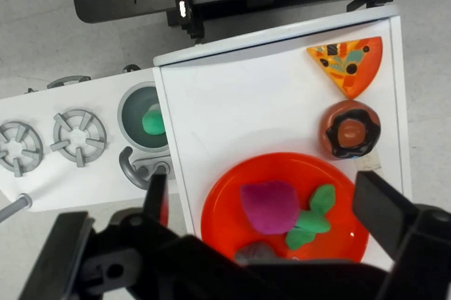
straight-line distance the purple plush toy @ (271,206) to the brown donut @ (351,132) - 11.0 cm.
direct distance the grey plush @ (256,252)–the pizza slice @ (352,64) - 22.0 cm.
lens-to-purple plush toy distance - 35.5 cm.
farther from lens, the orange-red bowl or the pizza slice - The orange-red bowl.
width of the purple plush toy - 5.9 cm.
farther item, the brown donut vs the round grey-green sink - The round grey-green sink.
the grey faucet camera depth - 65.9 cm.
